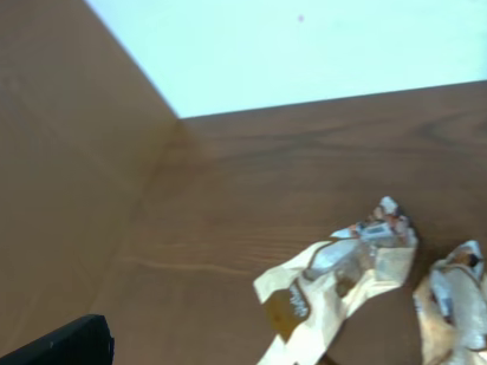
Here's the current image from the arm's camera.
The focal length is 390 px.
Operator: Work out how far the gripper fingertips are from the beige snack packet near (351, 267). Answer in a sentence.
Robot: It's 391 mm.
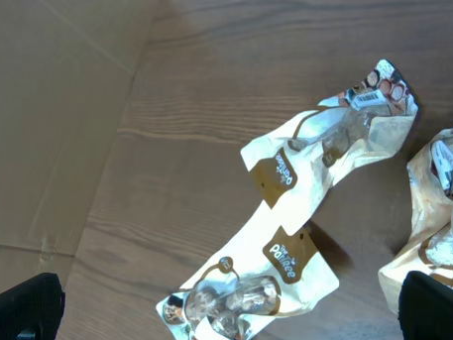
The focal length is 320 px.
Operator: Work out how far the gripper fingertips are from the beige snack packet near (345, 135). Answer in a sentence.
Robot: It's 345 mm.
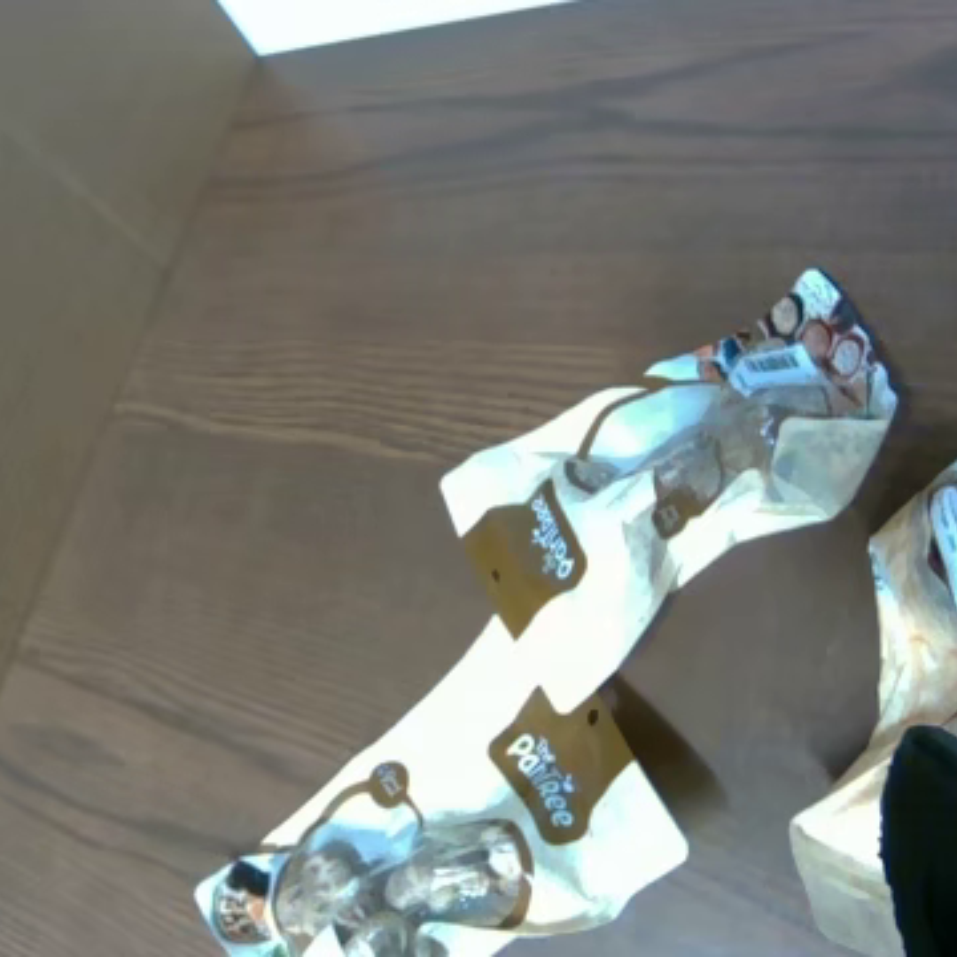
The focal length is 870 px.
Operator: Work out how far the gripper fingertips are from the beige snack packet near (713, 455). Answer in a sentence.
Robot: It's 349 mm.
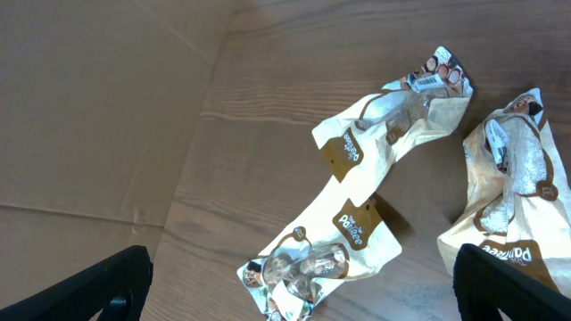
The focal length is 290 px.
Operator: Work out how far the gripper fingertips are from the beige snack packet near (512, 222). Answer in a sentence.
Robot: It's 313 mm.
